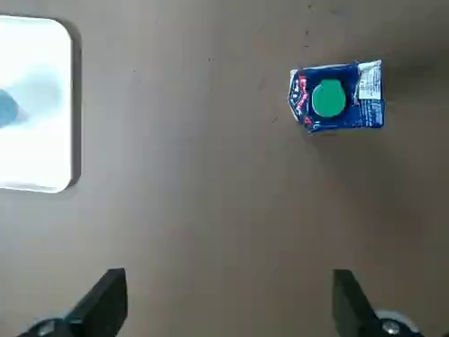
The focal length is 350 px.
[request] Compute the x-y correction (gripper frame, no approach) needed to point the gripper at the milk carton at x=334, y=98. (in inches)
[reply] right 3.4 in and up 3.3 in
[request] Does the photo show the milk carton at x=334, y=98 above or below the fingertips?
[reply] above
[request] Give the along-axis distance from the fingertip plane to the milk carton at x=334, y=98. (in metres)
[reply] 0.191 m
